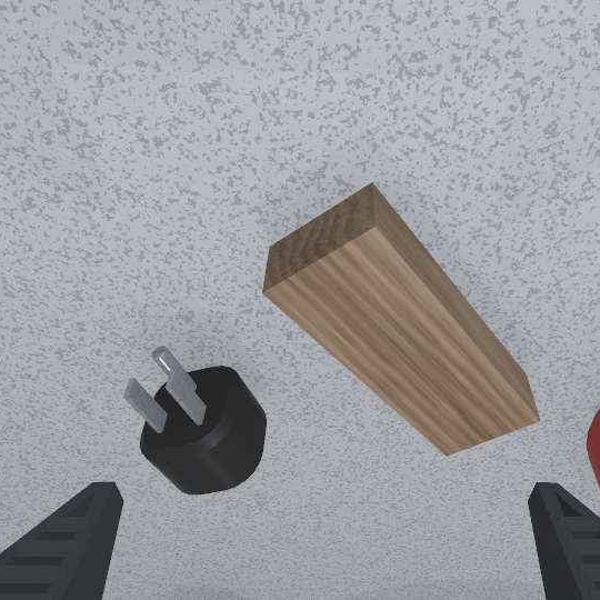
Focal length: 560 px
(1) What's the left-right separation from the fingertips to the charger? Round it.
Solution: 0.04m to the left.
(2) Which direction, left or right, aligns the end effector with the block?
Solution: Right.
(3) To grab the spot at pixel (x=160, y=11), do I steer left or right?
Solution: Left.
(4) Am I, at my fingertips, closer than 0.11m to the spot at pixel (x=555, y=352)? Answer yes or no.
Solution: Yes.
